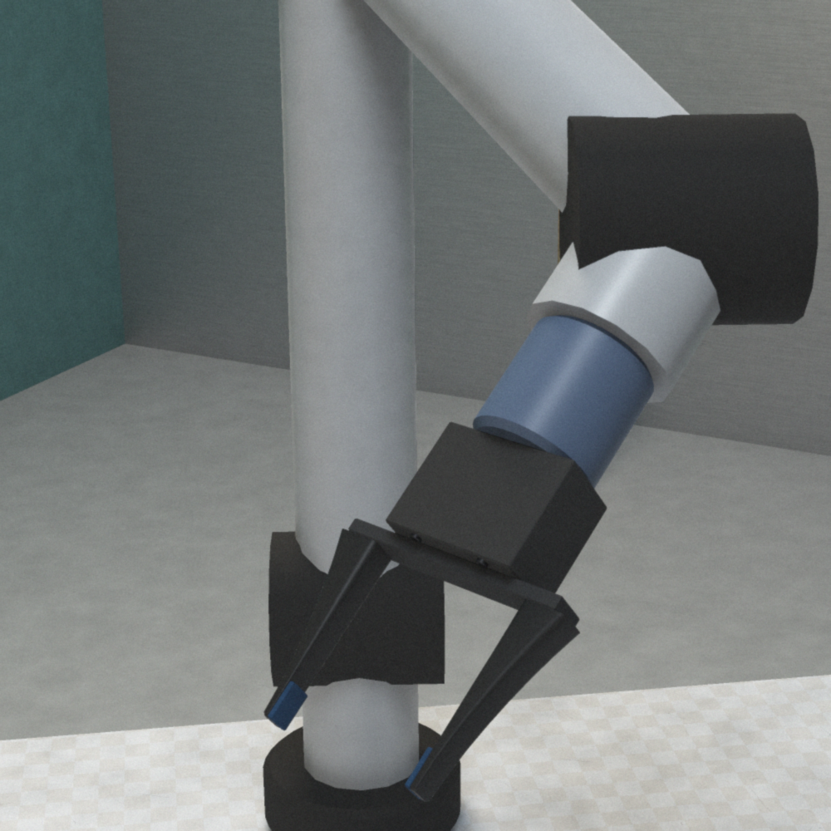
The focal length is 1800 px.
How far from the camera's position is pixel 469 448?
2.304 ft

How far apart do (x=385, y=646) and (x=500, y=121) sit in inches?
12.39

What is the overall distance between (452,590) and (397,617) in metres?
1.870

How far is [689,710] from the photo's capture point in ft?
3.782

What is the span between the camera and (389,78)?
889mm

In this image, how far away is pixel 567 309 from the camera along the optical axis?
0.706m

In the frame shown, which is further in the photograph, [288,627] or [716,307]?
[288,627]

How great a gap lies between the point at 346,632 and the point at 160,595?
1896 mm

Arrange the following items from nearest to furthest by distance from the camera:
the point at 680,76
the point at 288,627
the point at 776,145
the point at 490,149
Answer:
the point at 776,145, the point at 288,627, the point at 680,76, the point at 490,149

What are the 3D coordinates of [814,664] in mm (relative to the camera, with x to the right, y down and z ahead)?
(571, 356, 2576)

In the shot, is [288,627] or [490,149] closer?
[288,627]

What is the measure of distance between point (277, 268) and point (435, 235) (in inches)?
15.30

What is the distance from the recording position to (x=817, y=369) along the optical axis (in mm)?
3307

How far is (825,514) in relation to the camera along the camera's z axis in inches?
121.54

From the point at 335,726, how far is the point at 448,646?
165.9 cm

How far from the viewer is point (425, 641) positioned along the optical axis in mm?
959

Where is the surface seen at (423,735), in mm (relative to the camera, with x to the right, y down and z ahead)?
(5, 188, 1056)

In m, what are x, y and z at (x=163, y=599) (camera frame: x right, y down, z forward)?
(-0.392, 0.286, 2.797)

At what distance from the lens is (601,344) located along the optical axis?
27.40 inches

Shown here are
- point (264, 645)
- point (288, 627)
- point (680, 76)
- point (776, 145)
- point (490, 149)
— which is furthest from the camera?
point (490, 149)

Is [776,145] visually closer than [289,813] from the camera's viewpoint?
Yes

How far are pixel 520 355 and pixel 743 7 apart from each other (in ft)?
8.552

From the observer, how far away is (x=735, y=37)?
3.187 m
